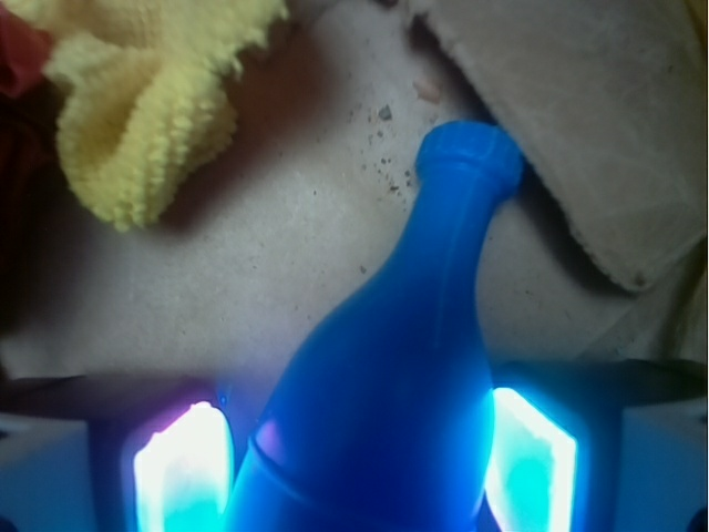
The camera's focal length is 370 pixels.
[request] Find out if the surface at column 661, row 150 is farther than 4 centimetres from the camera
[reply] Yes.
[request] Please compute the straight-line distance between the surface at column 329, row 282 and the surface at column 661, row 150.
[reply] Around 6.7 centimetres.
[request] Say the depth of the surface at column 329, row 282.
[reply] Around 6.7 centimetres.
[request] how far away is the surface at column 269, row 119 from the surface at column 644, row 162
[reply] Around 7.0 centimetres.
[request] How far back from the lens is the surface at column 264, row 162?
[reply] Around 7.0 centimetres.
[request] Compute the depth of the surface at column 554, row 159 in camera coordinates.
[reply] Around 6.2 centimetres.
[request] What's the range from the camera to the surface at column 269, row 119?
[reply] Around 7.0 centimetres.
